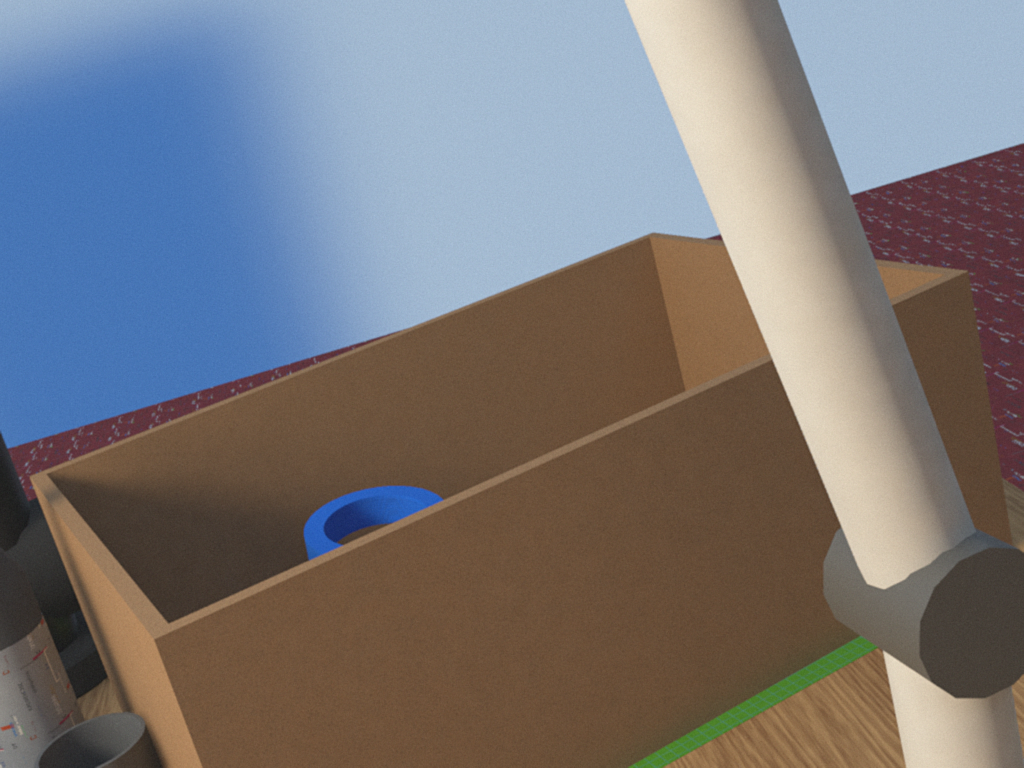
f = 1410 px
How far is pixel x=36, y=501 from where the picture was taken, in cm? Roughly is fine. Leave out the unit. 125
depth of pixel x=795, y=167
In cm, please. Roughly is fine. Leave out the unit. 58
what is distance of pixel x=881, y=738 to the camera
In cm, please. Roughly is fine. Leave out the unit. 88
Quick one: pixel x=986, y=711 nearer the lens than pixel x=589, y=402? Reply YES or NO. YES
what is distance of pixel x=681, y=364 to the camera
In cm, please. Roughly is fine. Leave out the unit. 136
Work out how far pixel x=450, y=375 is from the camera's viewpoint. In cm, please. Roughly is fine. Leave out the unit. 125
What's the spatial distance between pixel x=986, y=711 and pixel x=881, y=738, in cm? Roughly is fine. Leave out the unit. 21
